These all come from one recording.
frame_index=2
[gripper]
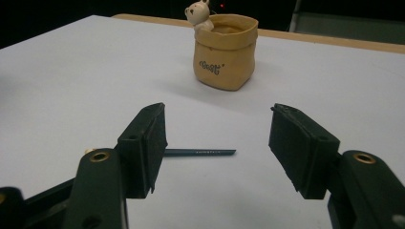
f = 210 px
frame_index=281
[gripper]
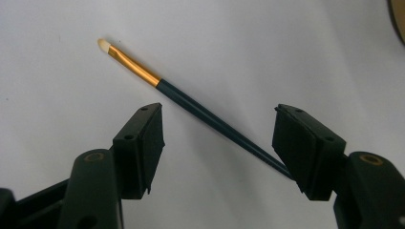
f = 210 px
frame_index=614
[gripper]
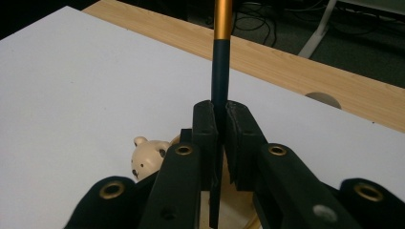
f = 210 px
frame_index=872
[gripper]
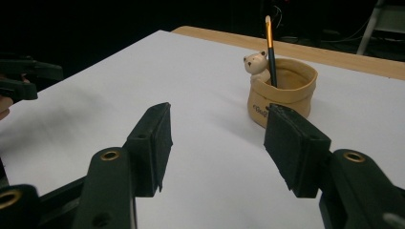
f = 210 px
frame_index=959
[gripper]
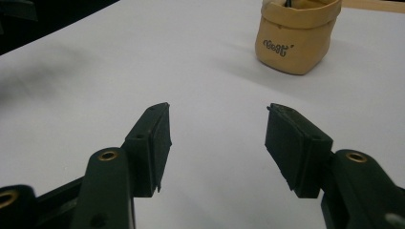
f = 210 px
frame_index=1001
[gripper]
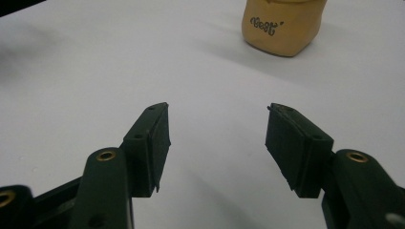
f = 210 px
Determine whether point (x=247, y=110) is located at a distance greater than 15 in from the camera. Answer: No.
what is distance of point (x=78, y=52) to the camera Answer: 11.3 in.
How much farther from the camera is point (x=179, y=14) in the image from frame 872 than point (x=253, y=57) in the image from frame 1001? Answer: 37.7 in.
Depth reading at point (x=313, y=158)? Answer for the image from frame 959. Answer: 2.8 in.
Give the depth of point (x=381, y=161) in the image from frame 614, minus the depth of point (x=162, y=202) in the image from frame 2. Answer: 1.4 in.
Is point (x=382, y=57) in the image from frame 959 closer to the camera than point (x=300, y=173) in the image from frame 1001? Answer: No.
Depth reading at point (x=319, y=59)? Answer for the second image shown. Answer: 5.0 in.
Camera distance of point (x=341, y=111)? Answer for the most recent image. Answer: 6.8 in.
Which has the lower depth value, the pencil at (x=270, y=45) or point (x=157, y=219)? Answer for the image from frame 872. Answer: Point (x=157, y=219).
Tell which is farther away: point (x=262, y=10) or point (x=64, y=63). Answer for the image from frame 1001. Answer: Point (x=64, y=63).
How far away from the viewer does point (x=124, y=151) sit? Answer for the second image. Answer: 2.7 in.
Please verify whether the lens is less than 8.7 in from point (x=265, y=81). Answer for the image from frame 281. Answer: Yes.
